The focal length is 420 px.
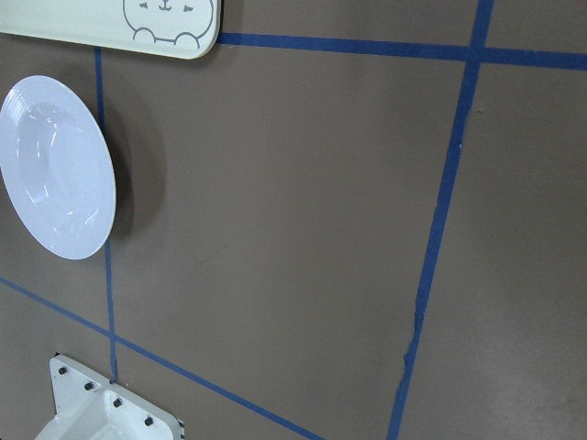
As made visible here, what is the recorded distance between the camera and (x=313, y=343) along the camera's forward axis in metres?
0.429

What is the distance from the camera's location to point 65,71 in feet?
1.648

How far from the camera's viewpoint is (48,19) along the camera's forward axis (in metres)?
0.491

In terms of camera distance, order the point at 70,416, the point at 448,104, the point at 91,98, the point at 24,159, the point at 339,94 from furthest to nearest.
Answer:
the point at 70,416, the point at 24,159, the point at 91,98, the point at 339,94, the point at 448,104

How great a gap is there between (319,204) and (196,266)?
6.96 inches

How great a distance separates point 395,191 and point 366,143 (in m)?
0.046

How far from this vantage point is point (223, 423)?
1.729ft

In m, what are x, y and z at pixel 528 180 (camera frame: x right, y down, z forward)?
(0.167, -0.027, 0.300)

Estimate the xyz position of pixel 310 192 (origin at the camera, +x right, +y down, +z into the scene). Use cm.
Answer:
(1.5, -2.4, 38.7)

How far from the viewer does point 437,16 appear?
0.991ft

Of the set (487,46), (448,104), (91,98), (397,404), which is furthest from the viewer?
(91,98)

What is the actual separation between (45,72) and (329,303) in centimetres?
44.5

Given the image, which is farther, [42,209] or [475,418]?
[42,209]

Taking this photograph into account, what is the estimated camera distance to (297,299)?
16.70 inches

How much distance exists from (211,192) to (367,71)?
0.201 m

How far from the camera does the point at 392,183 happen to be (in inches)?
13.71

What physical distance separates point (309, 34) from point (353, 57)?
0.044 meters

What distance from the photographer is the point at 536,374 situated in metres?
0.331

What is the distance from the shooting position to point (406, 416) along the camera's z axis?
15.66 inches

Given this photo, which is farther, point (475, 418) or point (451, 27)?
point (475, 418)

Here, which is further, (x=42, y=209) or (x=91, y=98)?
(x=42, y=209)

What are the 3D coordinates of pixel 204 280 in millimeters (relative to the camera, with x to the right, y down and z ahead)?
(-100, 70, 479)

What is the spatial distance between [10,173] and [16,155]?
0.096ft
